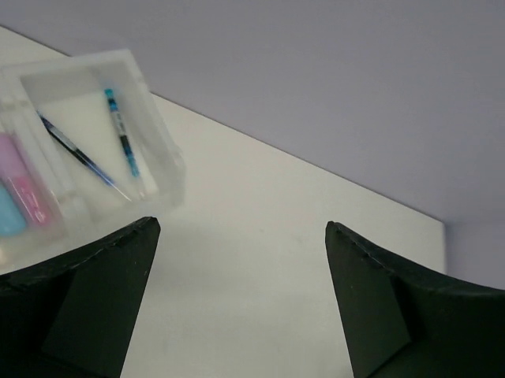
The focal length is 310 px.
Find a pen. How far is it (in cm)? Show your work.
Location: (113, 105)
Opposite edges: (107, 88), (142, 196)
Span in pixels = √((142 - 107)² + (196 - 88)²) = 114 px
True span ≈ 13.5 cm
Distance = focal length · true span / span in pixels = 310 · 13.5 / 114 = 36.7 cm
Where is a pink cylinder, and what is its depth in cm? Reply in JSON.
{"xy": [20, 185], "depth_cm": 31.0}
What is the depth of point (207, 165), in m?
0.446
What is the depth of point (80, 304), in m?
0.086
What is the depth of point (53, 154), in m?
0.273
